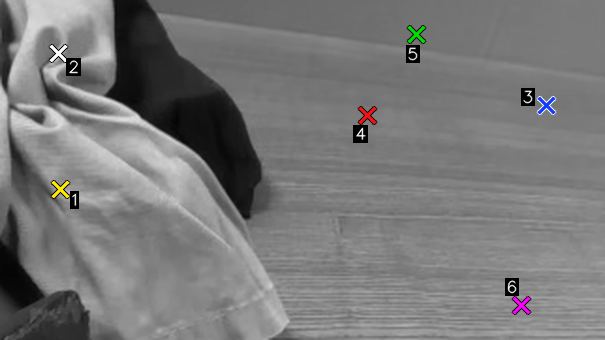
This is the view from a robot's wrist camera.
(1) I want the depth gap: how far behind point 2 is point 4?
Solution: Approximately 245 mm.
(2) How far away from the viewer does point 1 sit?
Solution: It's roughly 217 mm from the lens.
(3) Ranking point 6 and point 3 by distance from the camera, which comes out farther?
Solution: Point 3.
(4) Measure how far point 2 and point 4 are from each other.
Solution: The distance is about 288 mm.
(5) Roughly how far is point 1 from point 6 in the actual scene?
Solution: Around 260 mm.
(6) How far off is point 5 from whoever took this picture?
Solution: 624 mm.
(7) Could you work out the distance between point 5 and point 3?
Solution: Close to 153 mm.
